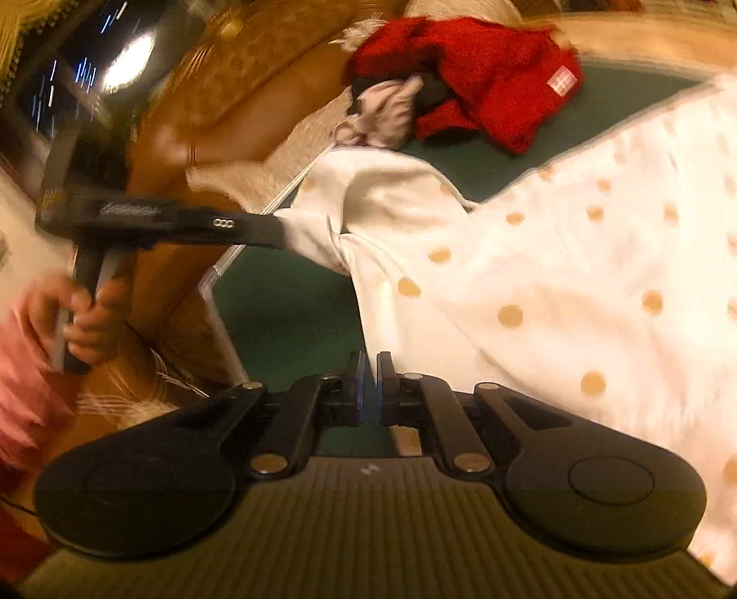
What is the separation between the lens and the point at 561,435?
6.2 cm

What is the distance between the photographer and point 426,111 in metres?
0.371

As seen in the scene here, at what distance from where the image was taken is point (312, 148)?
97.7 cm

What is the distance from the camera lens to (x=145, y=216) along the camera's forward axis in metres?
0.170

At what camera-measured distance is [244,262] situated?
0.512 m

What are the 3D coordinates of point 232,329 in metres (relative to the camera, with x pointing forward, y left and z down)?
(0.429, 0.180, 0.053)

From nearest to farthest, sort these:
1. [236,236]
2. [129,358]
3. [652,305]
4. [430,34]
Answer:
[652,305], [236,236], [430,34], [129,358]

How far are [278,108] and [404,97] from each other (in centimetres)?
110.7

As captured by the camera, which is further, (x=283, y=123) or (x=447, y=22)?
(x=283, y=123)

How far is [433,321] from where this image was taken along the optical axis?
6.63 inches

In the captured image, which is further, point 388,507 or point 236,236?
point 236,236

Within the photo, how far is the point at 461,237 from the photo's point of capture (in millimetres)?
213

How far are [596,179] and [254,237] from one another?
263mm

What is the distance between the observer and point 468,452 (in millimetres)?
61

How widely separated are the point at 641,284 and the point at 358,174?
0.183m

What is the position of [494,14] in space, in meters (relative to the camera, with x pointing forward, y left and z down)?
(0.919, -0.473, -1.036)

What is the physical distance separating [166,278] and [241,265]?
1.568 feet

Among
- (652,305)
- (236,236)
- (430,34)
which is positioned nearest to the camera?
(652,305)

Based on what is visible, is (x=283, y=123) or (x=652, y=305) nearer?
(x=652, y=305)

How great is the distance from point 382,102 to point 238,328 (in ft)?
1.137

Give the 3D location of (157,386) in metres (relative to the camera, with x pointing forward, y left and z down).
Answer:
(0.815, 0.600, 0.278)

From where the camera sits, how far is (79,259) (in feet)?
0.566

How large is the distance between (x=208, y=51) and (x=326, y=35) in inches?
23.07
